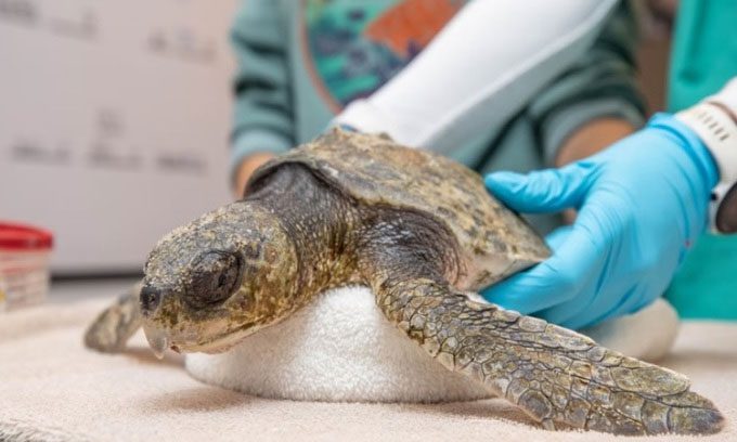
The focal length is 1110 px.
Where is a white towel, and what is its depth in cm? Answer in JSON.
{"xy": [377, 356], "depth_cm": 57.3}
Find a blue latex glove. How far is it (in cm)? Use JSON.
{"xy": [610, 225], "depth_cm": 64.5}
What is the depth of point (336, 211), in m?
0.623
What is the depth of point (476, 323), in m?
0.535
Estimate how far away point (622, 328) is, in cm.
68.9
